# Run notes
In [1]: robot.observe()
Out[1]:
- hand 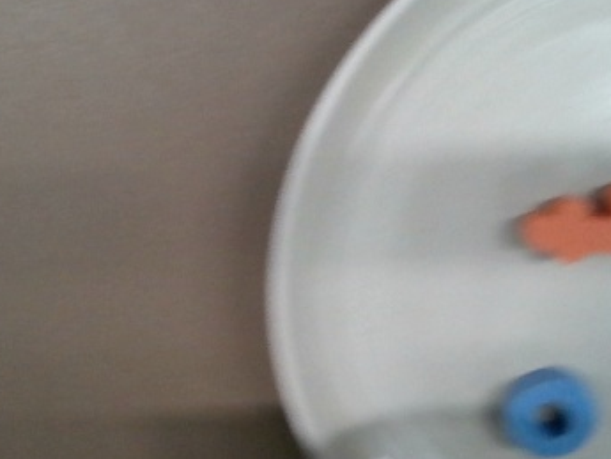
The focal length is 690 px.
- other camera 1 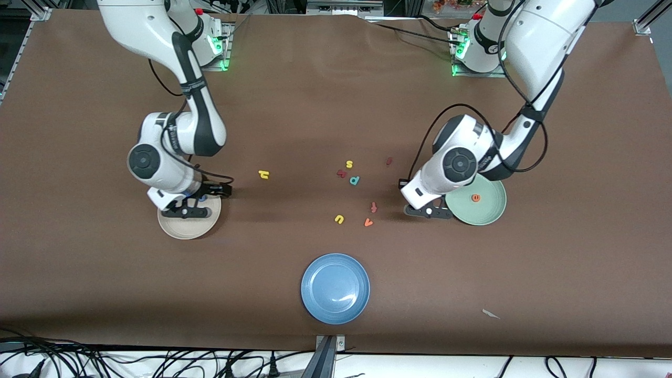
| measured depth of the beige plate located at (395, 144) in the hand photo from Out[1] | 6.7in |
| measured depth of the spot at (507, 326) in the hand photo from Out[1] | 7.3in |
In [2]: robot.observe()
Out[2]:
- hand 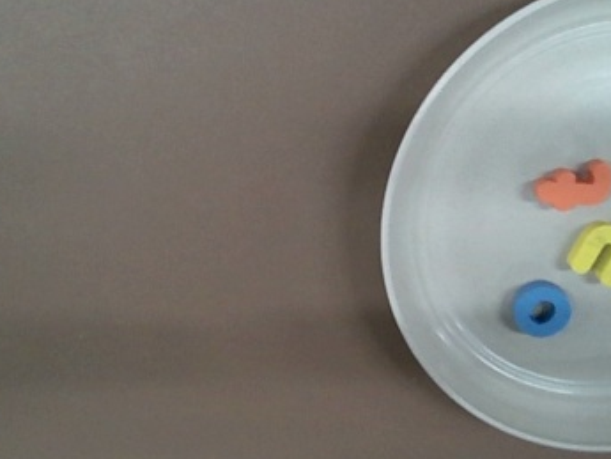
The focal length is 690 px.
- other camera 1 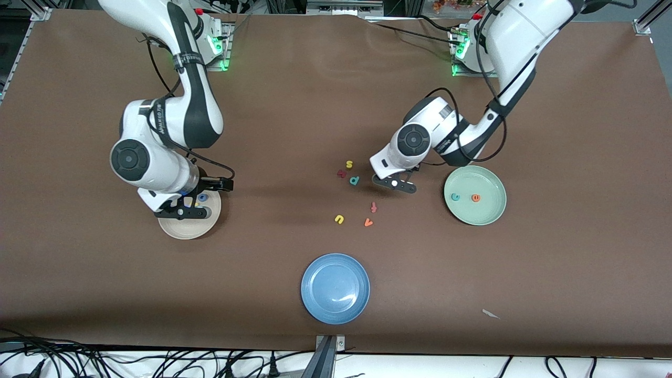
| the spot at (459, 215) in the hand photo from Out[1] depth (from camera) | 7.1in |
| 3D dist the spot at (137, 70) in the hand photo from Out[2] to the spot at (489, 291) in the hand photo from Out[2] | 6.9in |
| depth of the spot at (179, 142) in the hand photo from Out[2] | 11.6in |
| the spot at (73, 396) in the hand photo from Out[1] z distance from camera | 8.2in |
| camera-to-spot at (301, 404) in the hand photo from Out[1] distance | 6.8in |
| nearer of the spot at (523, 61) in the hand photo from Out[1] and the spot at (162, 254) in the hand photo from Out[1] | the spot at (523, 61) in the hand photo from Out[1] |
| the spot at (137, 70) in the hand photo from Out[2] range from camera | 11.3in |
